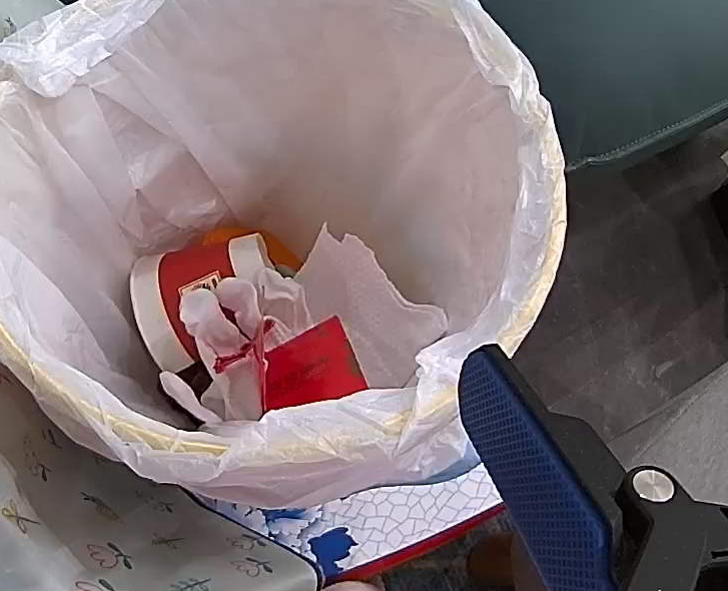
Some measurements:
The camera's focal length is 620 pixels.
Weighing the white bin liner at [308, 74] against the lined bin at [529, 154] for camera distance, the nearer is the lined bin.
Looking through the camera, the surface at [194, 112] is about 0.33 metres away.
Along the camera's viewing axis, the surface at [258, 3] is 0.29 metres out.
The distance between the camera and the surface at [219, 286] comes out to 0.35 metres.
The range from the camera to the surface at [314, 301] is 0.37 metres.
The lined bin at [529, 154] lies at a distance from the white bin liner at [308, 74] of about 0.15 metres.
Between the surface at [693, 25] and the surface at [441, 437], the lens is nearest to the surface at [441, 437].
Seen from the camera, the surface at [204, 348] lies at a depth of 0.34 metres.
